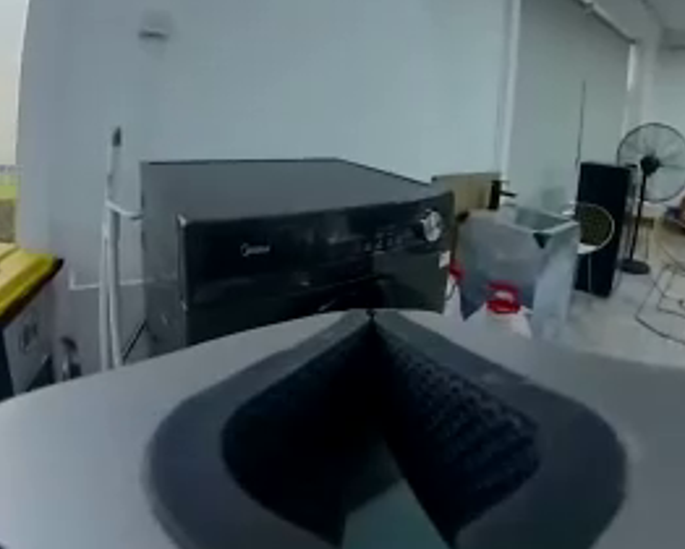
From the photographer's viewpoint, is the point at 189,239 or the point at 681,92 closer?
the point at 189,239

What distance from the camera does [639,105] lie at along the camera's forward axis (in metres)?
4.032

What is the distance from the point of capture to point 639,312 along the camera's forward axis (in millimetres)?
2622

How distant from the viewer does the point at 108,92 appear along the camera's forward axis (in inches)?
37.68

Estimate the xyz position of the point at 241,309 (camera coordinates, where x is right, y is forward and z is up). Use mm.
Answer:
(-155, 634, -58)

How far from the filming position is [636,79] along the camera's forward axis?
3895 mm

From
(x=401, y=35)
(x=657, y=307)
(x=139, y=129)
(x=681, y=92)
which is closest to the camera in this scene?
(x=139, y=129)

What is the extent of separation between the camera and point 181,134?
1133 mm

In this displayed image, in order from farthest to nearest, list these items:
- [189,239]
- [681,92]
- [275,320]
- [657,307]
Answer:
[681,92]
[657,307]
[275,320]
[189,239]

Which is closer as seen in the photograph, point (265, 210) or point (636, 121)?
point (265, 210)

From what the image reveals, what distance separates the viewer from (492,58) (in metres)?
1.883

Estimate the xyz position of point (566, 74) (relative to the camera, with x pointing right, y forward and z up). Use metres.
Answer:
(1.945, 2.751, 1.586)

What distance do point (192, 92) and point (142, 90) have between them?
0.154 m

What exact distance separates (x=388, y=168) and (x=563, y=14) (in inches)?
95.87

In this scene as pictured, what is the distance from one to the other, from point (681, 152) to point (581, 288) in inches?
65.64

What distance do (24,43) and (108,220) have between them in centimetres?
63.4

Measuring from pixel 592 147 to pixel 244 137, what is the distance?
381.5 centimetres

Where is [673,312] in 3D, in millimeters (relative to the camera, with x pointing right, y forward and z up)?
(2448, 2565, -476)

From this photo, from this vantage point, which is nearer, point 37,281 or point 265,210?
point 265,210

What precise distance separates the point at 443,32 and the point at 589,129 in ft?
8.936

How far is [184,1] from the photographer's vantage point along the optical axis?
3.105 feet

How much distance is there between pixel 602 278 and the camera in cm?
282.7

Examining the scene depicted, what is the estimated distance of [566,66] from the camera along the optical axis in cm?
271.4
